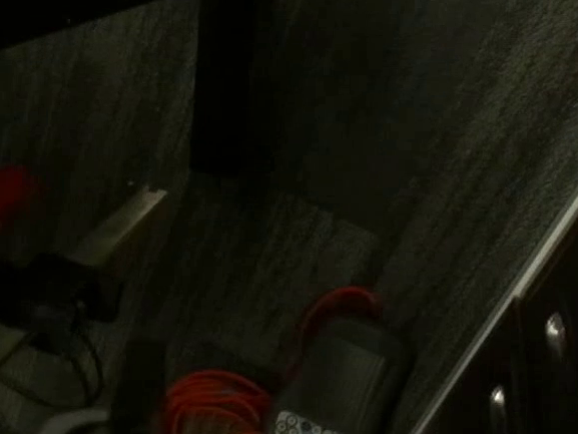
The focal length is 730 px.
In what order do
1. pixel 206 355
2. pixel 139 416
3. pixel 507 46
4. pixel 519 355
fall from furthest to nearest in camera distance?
1. pixel 206 355
2. pixel 507 46
3. pixel 519 355
4. pixel 139 416

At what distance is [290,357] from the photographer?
1.159 m

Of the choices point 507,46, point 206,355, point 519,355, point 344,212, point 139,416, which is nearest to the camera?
point 139,416

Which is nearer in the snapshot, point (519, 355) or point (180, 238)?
point (519, 355)

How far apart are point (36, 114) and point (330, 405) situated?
0.620m

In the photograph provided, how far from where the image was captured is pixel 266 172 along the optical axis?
41.57 inches

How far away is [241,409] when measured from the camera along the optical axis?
3.891 ft

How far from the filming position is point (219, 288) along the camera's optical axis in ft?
3.727

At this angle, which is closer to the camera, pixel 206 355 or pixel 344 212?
pixel 344 212

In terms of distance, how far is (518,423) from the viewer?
0.695 meters

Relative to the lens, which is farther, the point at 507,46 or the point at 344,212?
the point at 344,212

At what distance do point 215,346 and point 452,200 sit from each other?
43.7 cm

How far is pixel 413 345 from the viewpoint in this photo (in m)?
1.114

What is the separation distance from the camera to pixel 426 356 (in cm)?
111.7

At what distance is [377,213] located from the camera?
1050 mm

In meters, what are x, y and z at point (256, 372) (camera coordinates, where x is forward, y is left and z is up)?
(1.180, 0.053, -0.253)

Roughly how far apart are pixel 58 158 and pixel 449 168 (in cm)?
57.5

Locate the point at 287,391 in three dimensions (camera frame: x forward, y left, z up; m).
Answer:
(1.118, 0.002, -0.269)

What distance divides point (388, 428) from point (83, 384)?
0.522m

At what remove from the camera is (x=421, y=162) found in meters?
1.014

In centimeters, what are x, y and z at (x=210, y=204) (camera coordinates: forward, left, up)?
(108.8, 11.7, 1.7)

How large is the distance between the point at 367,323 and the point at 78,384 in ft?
1.729

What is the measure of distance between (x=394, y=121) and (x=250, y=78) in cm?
20.1
